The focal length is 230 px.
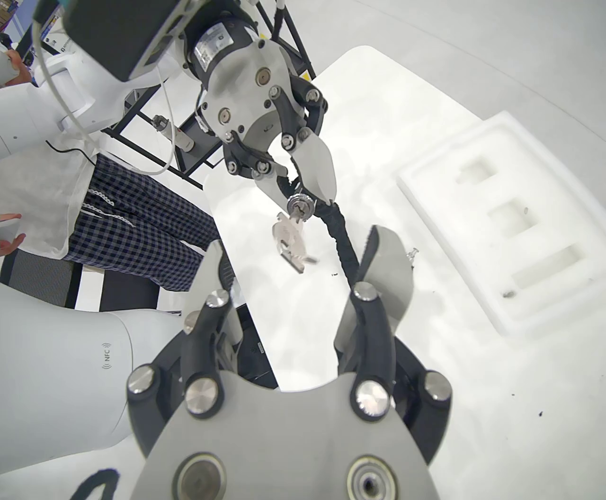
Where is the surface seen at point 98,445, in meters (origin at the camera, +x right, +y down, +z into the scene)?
(-0.292, 0.309, 0.303)

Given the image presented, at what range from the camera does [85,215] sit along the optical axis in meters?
0.591

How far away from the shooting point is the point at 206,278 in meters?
0.102

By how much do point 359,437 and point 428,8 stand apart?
1.979m

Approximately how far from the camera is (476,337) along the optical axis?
329mm

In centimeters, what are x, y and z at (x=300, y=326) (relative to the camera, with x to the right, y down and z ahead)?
(1.2, 17.6, 45.8)

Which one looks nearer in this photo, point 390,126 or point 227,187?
point 390,126

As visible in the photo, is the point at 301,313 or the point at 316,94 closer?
the point at 316,94

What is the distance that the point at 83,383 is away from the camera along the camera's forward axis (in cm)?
28.0

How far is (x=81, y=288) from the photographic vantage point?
1.143 meters

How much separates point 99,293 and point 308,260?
4.117 feet

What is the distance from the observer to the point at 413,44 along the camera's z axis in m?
1.180

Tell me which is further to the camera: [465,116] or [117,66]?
[465,116]

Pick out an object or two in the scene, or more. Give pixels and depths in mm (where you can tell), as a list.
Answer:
- key (289, 237)
- white foam insert (502, 223): 327 mm

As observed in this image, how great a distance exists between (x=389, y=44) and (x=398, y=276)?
1.731 m

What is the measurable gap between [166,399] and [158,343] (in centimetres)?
40.9

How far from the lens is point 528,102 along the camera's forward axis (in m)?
0.858

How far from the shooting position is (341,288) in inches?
17.41
